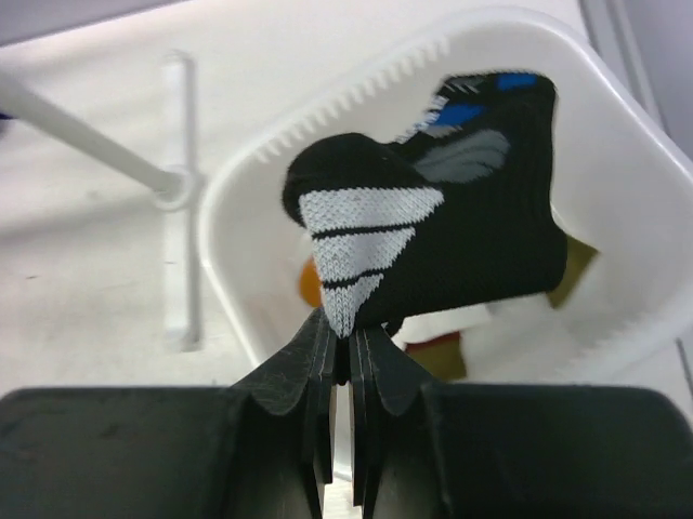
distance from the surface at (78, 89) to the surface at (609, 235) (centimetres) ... 66.8
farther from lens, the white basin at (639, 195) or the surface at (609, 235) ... surface at (609, 235)
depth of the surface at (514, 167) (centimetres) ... 12.5
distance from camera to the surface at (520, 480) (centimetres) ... 2.9
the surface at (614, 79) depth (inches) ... 12.7
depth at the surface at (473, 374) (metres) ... 0.413
